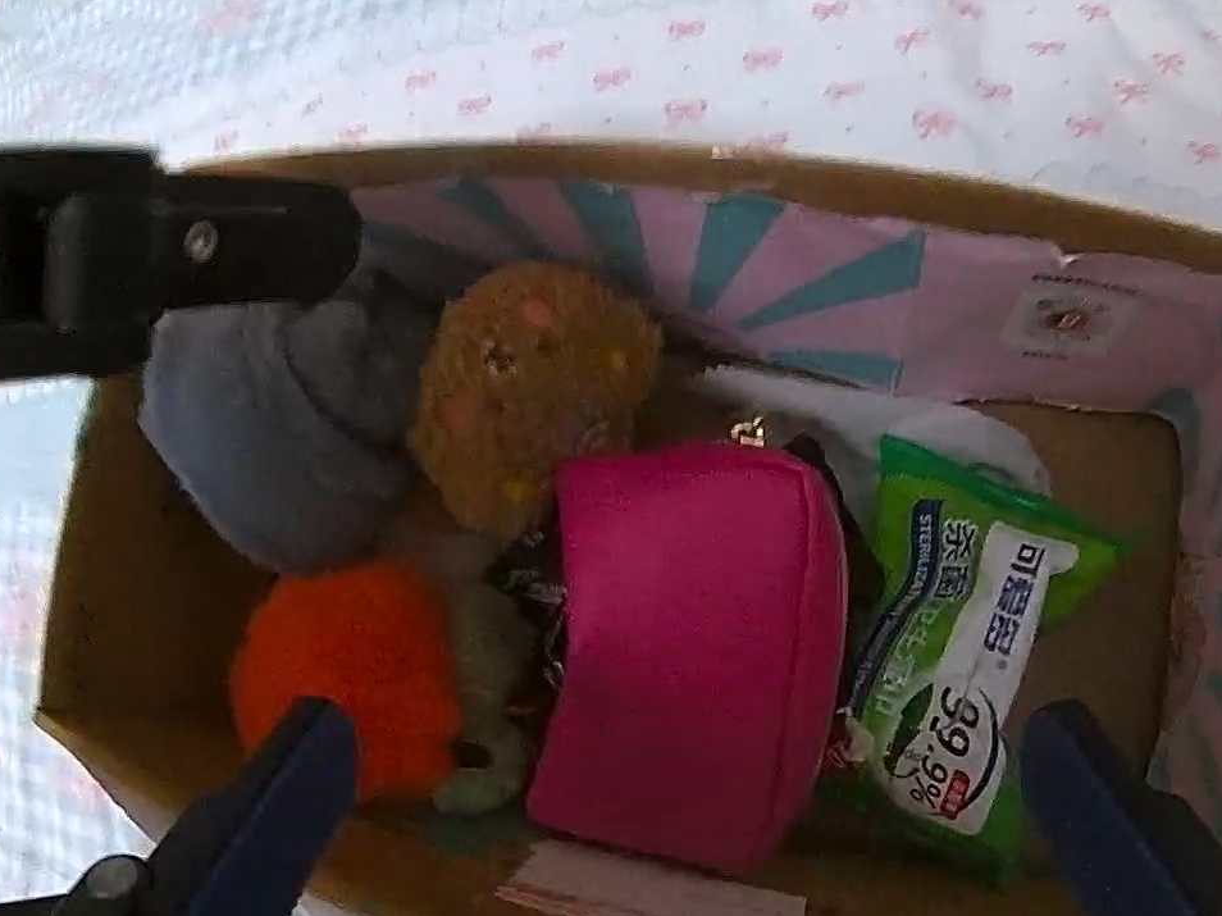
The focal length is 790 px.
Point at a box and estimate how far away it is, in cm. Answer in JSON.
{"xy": [1218, 659], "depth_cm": 15.7}
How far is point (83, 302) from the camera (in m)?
0.079
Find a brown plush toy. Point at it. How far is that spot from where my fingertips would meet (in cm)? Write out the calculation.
Where the fingertips would meet: pixel (693, 692), depth ≈ 12.9 cm
Brown plush toy: pixel (542, 364), depth ≈ 18.5 cm
Ahead = object depth - fingertip depth = 18.5 - 12.9 = 5.6 cm
Right of the fingertips ≈ -3.5 cm
Down from the fingertips ≈ -6.3 cm
Total distance = √(ahead² + right² + down²) = √(5.6² + (-3.5)² + (-6.3)²) = 9.1 cm
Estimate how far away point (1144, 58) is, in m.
0.254
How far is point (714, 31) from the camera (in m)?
0.284
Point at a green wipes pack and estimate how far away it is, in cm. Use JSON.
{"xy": [984, 560], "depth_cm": 17.2}
